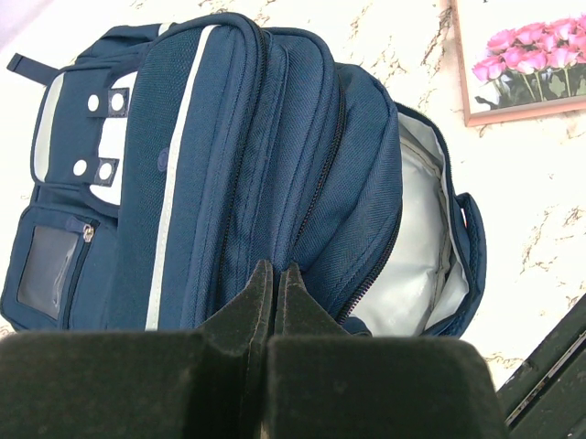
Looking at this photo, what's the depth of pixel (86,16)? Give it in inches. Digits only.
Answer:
18.2
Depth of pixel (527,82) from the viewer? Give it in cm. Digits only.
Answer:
38.5
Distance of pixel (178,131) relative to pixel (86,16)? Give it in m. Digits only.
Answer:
0.421
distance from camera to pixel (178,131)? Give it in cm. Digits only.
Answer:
17.6
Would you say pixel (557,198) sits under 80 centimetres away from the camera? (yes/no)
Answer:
yes
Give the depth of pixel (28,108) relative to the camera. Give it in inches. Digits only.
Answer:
17.7
